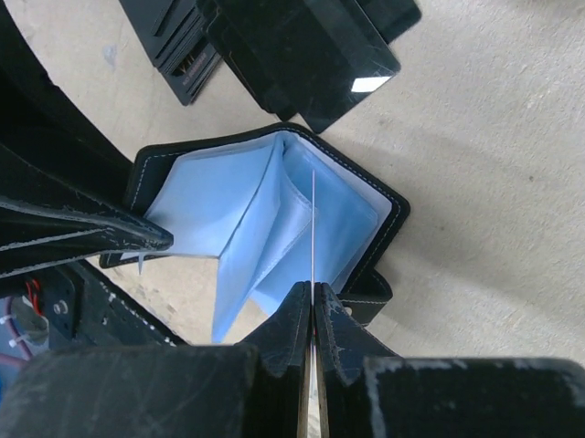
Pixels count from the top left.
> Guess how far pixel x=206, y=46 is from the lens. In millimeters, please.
226 mm
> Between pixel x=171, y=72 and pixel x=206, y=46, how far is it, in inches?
1.3 in
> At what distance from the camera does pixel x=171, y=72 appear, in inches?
9.6 in
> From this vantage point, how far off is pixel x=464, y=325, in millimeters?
180 mm
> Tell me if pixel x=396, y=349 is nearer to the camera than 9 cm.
No
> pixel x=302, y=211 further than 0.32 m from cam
No
